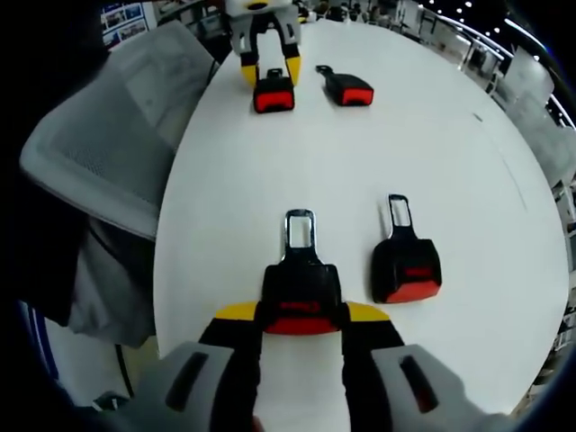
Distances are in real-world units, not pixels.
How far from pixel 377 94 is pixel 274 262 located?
292mm

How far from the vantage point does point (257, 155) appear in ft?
0.594

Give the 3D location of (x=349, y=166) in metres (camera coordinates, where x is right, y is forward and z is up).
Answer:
(0.053, 0.172, 0.052)

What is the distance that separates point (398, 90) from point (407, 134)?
14.4 cm

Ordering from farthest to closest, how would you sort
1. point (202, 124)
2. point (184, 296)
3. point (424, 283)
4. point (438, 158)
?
point (202, 124)
point (438, 158)
point (184, 296)
point (424, 283)

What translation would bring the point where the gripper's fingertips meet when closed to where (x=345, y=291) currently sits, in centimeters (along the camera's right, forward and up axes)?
(3.4, 0.4, 1.0)

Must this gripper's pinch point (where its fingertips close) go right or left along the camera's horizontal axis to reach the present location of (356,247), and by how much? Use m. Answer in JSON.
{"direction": "right", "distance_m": 0.045}

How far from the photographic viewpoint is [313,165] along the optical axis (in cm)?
17.4

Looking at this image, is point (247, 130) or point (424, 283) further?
point (247, 130)

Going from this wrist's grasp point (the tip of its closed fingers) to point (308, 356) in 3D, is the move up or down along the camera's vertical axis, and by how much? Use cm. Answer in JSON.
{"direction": "down", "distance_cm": 3.5}

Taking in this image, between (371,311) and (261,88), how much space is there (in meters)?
0.240

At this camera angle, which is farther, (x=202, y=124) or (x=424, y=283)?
(x=202, y=124)

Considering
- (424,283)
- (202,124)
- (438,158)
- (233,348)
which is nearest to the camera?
(233,348)

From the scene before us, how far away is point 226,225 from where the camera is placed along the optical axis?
15.2 centimetres

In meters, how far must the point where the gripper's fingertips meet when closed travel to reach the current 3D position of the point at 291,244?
0.048

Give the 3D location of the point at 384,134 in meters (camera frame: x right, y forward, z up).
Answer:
(0.108, 0.192, 0.103)

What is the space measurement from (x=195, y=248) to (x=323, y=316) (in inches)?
4.47

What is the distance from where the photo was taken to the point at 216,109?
0.223 meters

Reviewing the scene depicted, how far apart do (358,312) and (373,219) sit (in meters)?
0.086

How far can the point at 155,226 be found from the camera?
160 mm

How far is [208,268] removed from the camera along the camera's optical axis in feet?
0.453

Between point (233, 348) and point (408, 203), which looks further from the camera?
point (408, 203)

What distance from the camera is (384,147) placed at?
0.602 ft

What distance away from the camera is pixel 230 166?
17.6 cm

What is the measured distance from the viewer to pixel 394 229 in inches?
5.19

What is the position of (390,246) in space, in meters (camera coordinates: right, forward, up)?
(0.067, 0.120, -0.018)

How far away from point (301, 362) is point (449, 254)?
160mm
